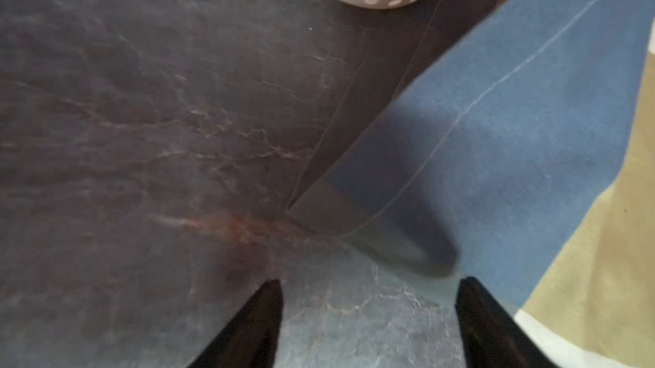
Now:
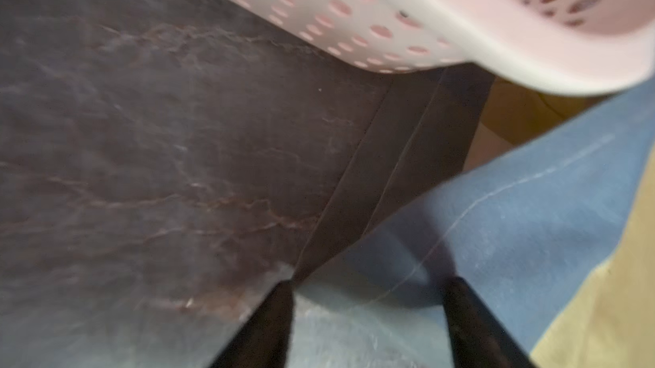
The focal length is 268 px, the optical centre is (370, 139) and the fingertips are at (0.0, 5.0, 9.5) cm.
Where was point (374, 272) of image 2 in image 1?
[359, 193]
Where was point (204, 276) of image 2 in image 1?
[204, 197]
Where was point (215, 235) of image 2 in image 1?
[215, 160]
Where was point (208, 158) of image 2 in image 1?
[206, 88]
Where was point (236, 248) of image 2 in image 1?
[235, 173]
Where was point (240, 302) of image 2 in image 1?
[240, 225]
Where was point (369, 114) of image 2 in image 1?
[360, 54]
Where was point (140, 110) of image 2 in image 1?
[143, 41]
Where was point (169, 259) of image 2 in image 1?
[171, 179]
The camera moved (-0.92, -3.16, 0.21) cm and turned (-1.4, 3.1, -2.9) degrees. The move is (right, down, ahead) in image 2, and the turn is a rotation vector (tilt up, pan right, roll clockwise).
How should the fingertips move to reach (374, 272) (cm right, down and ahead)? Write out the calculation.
In image 1: (359, 193)
Lens distortion: small
With the camera's turn undone = (359, 193) rotated by (1.4, -3.1, 2.9) degrees = (342, 185)
Disparity in y = 185 - 272 = -87 px
Pixels from centre = 185 - 139 = 46 px
Depth = (focal length × move down - pixels from centre × move ahead) / disparity = (268 × (-3.16) - 46 × 0.21) / (-87) = (-846.88 - 9.66) / (-87) = -856.54 / (-87) = 9.8 cm
Right of the camera ≈ 0.1 cm
Down from the camera ≈ 4.6 cm
Offset = (right, down, depth) - fingertips = (0.1, 4.6, 9.8) - (0.0, 5.0, 9.5) = (0.1, -0.4, 0.3) cm
Between the fingers? maybe
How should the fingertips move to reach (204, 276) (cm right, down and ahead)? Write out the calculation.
In image 1: (204, 197)
Lens distortion: small
With the camera's turn undone = (204, 197) rotated by (1.4, -3.1, 2.9) degrees = (181, 183)
Disparity in y = 183 - 276 = -93 px
Pixels from centre = 183 - 139 = 44 px
Depth = (focal length × move down - pixels from centre × move ahead) / disparity = (268 × (-3.16) - 44 × 0.21) / (-93) = (-846.88 - 9.24) / (-93) = -856.12 / (-93) = 9.2 cm
Right of the camera ≈ -5.7 cm
Down from the camera ≈ 4.4 cm
Offset = (right, down, depth) - fingertips = (-5.7, 4.4, 9.2) - (0.0, 5.0, 9.5) = (-5.7, -0.6, -0.3) cm
Between the fingers? no
